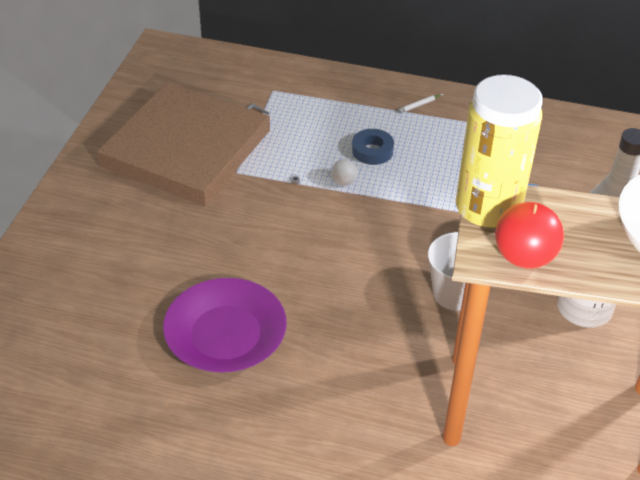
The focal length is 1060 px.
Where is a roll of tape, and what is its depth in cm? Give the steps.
Pixel: (372, 153)
Opposite edges: (352, 146), (393, 146)
Apparent span = 393 - 352 = 41 px
True span ~ 6.4 cm
Distance = focal length * true span / apparent span = 1060 * 6.4 / 41 = 165.5 cm
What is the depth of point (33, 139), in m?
2.876
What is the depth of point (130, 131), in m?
1.637
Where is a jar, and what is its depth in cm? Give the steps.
Pixel: (498, 148)
Opposite edges: (486, 226), (511, 76)
Apparent span = sqrt((511 - 486)**2 + (226 - 76)**2) = 152 px
True span ~ 16.0 cm
Distance = focal length * true span / apparent span = 1060 * 16.0 / 152 = 111.6 cm
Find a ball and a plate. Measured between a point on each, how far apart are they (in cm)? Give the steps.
Ball: pixel (344, 172), depth ~ 157.5 cm
Plate: pixel (225, 325), depth ~ 140.3 cm
Offset across the image ~ 26.9 cm
Depth offset = 157.5 - 140.3 = 17.2 cm
Straight-line distance = sqrt(offset across the image**2 + depth offset**2) = sqrt(26.9**2 + 17.2**2) = 31.9 cm
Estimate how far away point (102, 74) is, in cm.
308.5
